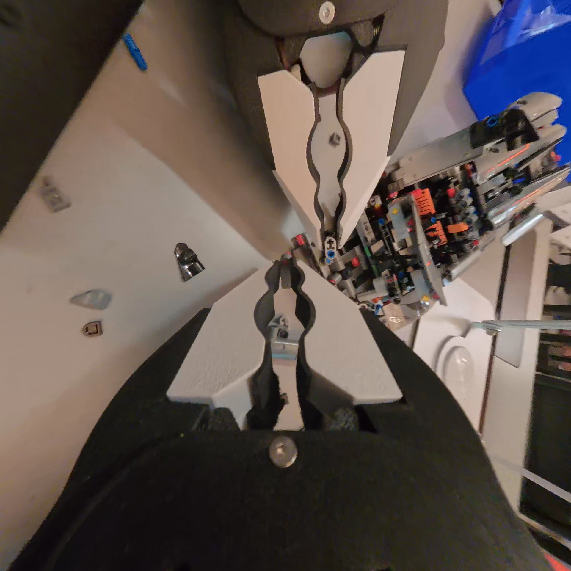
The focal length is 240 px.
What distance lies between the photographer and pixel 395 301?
0.613ft

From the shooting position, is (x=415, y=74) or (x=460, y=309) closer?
(x=415, y=74)

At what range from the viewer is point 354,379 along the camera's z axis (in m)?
0.068

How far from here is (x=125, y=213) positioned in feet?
0.458

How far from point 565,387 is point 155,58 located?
136.2 cm

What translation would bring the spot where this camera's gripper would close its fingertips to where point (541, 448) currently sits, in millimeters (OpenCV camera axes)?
(920, 602, 710)

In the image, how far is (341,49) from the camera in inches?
4.57

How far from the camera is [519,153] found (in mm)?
212

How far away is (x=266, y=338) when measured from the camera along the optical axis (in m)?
0.171

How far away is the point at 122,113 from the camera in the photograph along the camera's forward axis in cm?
14.0

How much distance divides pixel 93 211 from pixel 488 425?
510mm

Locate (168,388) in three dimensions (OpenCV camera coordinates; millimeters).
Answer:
(-32, 28, 65)

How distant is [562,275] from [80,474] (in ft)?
7.995

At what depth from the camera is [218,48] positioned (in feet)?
0.547

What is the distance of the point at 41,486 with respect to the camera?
0.396 feet

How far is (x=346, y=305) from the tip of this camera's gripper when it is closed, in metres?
0.065

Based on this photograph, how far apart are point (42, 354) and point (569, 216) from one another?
1.085 feet

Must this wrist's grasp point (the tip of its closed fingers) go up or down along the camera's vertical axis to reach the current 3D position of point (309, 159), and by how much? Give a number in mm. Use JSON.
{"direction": "up", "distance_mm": 56}

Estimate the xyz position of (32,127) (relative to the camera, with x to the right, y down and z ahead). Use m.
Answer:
(-0.119, -0.075, 0.113)

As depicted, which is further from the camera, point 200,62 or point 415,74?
point 200,62

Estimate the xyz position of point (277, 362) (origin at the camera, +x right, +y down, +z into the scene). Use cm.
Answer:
(-0.6, 6.0, 18.6)

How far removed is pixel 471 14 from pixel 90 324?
1.911ft

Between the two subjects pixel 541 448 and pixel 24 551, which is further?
pixel 541 448

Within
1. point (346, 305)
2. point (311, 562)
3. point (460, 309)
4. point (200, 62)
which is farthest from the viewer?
point (460, 309)

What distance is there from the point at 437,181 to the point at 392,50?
0.164 m

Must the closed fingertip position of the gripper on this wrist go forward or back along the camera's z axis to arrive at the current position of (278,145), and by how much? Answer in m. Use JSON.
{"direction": "back", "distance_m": 0.025}

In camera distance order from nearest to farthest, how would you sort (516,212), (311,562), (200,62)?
(311,562), (200,62), (516,212)
